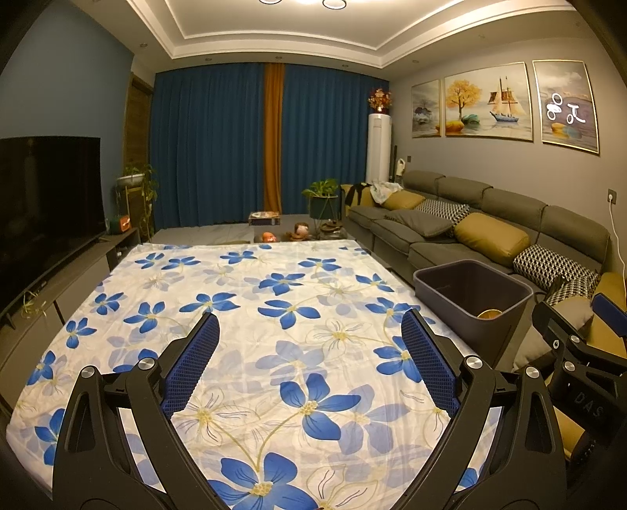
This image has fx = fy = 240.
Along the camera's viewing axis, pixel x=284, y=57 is 8 feet out.
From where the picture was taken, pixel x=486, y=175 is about 6 feet away.
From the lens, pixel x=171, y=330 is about 1 foot away.
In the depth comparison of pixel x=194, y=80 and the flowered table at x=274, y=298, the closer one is the flowered table at x=274, y=298.
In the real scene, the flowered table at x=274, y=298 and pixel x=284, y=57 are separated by 11 feet, point to point.
